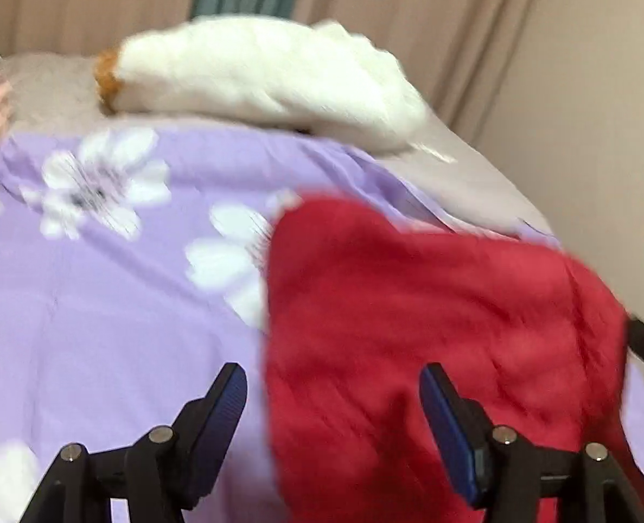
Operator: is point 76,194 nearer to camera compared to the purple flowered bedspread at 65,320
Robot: No
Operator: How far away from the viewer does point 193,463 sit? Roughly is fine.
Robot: 6 centimeters
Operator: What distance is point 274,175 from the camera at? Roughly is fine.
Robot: 44 centimeters
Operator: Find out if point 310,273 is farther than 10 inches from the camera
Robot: No
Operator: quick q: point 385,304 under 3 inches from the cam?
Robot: No
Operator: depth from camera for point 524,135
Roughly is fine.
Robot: 106 centimeters
